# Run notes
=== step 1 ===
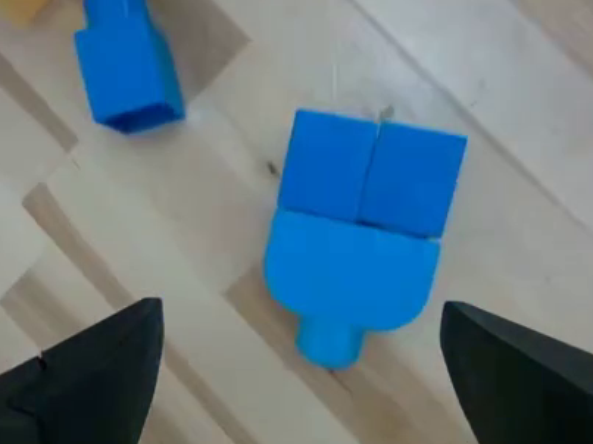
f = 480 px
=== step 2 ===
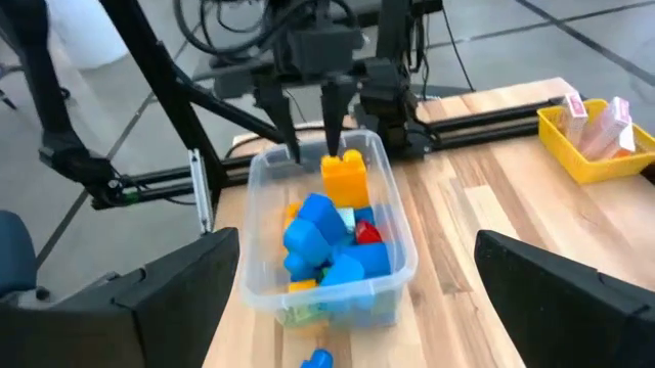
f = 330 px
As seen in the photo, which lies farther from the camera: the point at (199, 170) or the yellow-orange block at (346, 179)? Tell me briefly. the point at (199, 170)
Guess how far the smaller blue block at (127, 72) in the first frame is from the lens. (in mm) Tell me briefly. Roughly 189 millimeters from the viewpoint.
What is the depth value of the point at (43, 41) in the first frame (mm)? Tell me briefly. 224 millimeters from the camera.
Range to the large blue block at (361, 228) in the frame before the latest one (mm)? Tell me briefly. Estimated at 179 millimeters.
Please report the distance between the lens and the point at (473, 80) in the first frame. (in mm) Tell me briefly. I'd say 212 millimeters.
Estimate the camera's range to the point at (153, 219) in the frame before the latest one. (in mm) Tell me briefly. About 220 millimeters from the camera.
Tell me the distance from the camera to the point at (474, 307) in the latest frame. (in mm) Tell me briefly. 431 millimeters.
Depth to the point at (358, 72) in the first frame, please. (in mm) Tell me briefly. I'd say 215 millimeters.
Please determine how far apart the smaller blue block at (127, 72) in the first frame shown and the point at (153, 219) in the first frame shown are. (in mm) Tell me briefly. Around 67 millimeters, point to point.
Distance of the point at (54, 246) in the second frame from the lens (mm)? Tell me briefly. Looks like 1867 millimeters.
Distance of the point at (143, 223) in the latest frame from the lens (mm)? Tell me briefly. It's roughly 1877 millimeters from the lens.
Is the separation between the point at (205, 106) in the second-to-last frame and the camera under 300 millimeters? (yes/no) yes
